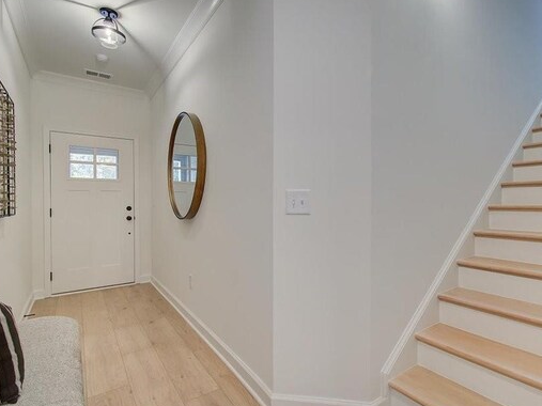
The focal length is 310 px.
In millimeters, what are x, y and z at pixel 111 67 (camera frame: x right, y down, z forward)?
(-1749, -1500, 3577)

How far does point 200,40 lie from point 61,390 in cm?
254

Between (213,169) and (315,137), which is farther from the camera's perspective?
(213,169)

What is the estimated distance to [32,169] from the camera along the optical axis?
3665 mm

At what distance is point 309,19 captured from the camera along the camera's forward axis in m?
1.58

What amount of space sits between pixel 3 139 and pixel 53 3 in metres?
1.14

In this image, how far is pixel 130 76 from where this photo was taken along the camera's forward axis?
150 inches

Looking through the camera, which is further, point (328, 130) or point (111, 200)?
point (111, 200)

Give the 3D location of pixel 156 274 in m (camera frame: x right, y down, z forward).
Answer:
(-1.45, 0.91, 4.05)

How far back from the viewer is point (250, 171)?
183 cm

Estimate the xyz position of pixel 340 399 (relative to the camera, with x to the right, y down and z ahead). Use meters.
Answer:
(0.36, 1.01, 1.55)

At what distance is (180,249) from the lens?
3.17 m

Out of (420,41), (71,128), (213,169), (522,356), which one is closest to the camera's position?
(522,356)

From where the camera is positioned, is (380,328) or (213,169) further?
(213,169)

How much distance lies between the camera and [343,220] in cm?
154

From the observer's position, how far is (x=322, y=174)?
156cm

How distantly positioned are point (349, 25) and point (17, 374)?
197cm

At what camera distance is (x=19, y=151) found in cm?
303

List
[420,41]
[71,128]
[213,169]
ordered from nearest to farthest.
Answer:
[420,41]
[213,169]
[71,128]

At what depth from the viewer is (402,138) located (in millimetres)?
1666

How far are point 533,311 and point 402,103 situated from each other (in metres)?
1.32

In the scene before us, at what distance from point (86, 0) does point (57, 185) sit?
7.12ft

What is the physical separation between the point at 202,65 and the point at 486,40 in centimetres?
224
